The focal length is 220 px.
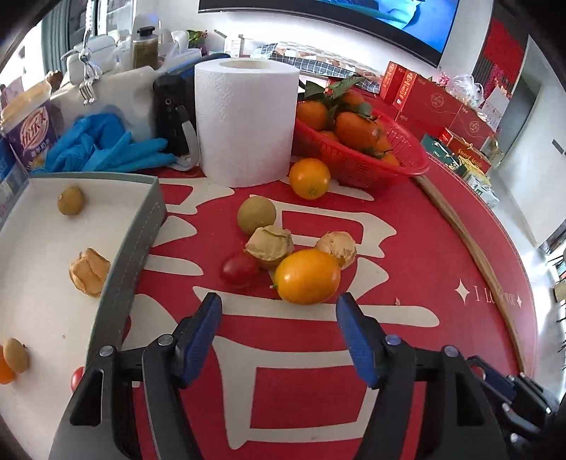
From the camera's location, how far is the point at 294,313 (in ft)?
0.42

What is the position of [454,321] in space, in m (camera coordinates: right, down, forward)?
(0.157, 0.071, 0.136)

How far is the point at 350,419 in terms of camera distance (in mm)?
92

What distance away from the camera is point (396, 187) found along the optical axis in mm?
222

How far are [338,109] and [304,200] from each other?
97 mm

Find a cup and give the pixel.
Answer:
(30, 131)

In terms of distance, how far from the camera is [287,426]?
3.46 inches

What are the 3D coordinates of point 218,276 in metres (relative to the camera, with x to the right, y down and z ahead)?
(-0.038, 0.022, 0.134)

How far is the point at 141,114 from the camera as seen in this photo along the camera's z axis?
5.83 inches

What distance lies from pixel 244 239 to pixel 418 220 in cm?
18.1

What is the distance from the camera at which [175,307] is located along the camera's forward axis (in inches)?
4.64

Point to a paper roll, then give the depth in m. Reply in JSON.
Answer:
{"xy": [246, 120], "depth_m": 0.131}

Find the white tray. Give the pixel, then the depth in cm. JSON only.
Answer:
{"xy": [134, 248], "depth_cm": 11.0}

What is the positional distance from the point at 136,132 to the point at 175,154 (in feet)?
0.16

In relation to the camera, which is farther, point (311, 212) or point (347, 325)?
point (311, 212)

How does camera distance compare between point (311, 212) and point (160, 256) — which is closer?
point (160, 256)

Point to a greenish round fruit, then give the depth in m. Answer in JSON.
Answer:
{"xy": [256, 215], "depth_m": 0.139}

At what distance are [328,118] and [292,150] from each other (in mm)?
48

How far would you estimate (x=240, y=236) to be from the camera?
153 millimetres

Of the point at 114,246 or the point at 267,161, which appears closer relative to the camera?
the point at 114,246

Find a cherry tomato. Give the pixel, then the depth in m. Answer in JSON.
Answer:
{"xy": [239, 271], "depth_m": 0.121}

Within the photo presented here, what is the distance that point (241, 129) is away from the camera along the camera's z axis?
13.6 cm
